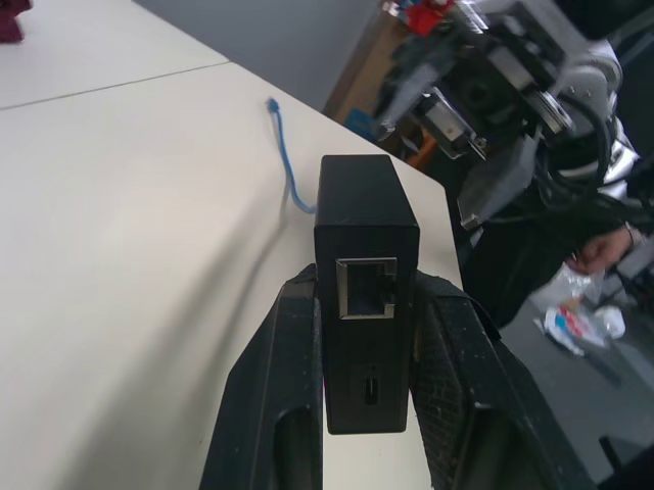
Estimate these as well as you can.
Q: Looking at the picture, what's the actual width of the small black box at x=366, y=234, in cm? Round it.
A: around 2 cm
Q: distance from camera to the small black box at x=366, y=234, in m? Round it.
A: around 0.08 m
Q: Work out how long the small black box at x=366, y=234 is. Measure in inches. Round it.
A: around 3 in
